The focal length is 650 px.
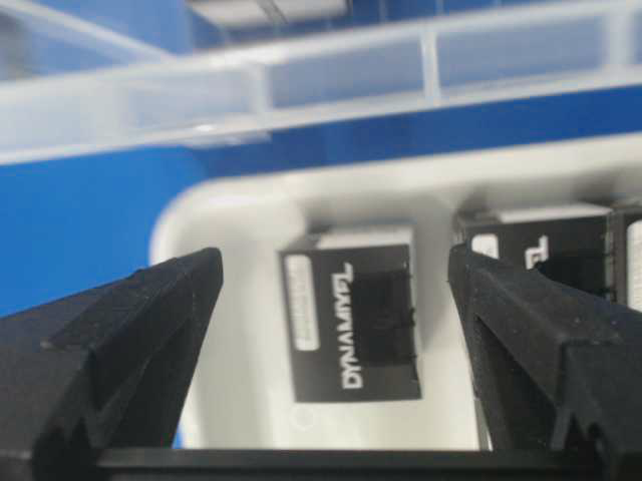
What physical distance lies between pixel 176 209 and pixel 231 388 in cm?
8.9

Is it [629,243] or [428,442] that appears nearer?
[629,243]

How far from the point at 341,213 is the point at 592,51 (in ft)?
0.518

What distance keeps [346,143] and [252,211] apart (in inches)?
1.95

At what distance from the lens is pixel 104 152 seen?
0.945 feet

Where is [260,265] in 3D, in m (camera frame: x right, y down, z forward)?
(-0.025, 0.007, 0.283)

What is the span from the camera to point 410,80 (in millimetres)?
120

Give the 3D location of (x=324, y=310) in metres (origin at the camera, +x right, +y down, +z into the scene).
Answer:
(0.003, 0.021, 0.230)

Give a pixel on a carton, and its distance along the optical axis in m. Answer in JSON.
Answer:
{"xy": [351, 312], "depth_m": 0.229}

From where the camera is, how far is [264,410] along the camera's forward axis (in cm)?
29.7

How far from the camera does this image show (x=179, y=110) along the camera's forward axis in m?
0.126

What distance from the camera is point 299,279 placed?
0.229m

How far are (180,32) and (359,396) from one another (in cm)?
16.5

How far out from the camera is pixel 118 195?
0.290 metres

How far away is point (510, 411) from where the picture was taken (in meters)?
0.122

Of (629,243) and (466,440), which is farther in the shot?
(466,440)

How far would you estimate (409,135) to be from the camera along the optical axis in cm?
27.0

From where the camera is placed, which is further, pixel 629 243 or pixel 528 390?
pixel 629 243
